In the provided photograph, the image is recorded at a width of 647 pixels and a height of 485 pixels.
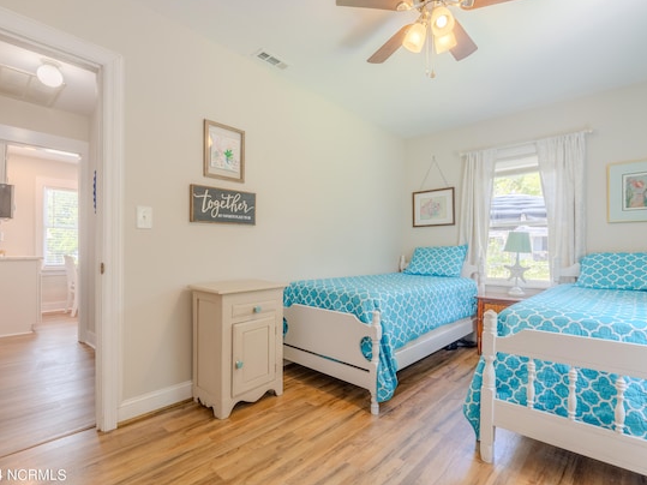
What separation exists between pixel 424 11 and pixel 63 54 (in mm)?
1896

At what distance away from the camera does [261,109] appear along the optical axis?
261 centimetres

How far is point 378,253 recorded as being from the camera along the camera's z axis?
3806mm

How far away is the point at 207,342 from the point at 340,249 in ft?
5.45

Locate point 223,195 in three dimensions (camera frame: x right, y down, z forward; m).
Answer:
(-0.70, -0.34, 2.36)

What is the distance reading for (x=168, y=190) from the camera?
2.11 m

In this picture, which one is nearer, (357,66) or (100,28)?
(100,28)

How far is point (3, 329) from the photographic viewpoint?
12.2ft

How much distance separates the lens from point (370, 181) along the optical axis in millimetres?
3681

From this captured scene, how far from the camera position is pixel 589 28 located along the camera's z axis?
1.94 m

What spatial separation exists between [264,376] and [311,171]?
180 centimetres

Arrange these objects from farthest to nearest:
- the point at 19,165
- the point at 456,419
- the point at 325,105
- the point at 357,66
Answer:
1. the point at 19,165
2. the point at 325,105
3. the point at 357,66
4. the point at 456,419

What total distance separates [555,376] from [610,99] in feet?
9.05

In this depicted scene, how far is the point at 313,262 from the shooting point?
3.03 m

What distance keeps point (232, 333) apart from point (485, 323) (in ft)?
4.49

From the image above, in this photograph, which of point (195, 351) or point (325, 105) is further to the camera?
point (325, 105)

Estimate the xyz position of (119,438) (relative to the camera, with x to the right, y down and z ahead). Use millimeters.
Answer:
(-1043, 1011, 1733)

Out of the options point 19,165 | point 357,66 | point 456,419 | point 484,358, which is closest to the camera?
point 484,358

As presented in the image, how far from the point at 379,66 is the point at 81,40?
190 cm

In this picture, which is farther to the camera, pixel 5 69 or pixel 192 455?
pixel 5 69

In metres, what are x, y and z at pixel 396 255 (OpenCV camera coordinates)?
(0.95, 0.16, 4.09)

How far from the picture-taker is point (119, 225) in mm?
1898

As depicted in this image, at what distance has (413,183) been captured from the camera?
161 inches
